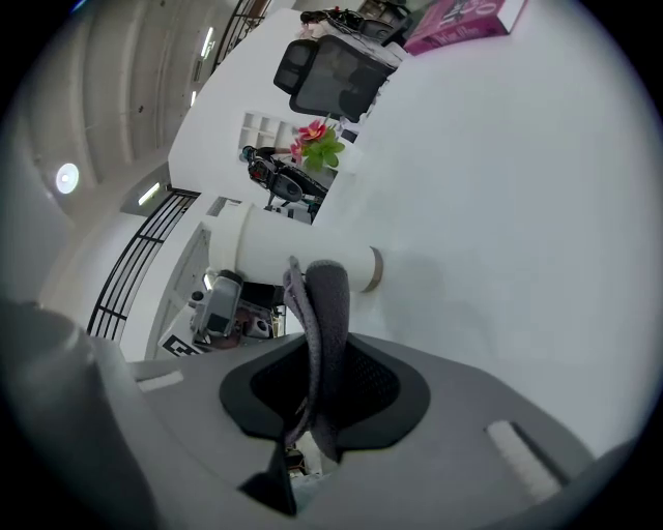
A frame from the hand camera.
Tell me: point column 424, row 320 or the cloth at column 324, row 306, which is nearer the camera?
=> The cloth at column 324, row 306
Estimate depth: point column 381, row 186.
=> Around 0.226 m
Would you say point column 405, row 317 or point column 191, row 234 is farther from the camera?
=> Point column 191, row 234
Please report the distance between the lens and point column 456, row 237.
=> Around 0.113 m
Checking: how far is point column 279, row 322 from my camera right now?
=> Around 2.333 m
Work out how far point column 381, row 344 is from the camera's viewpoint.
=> Around 0.076 m
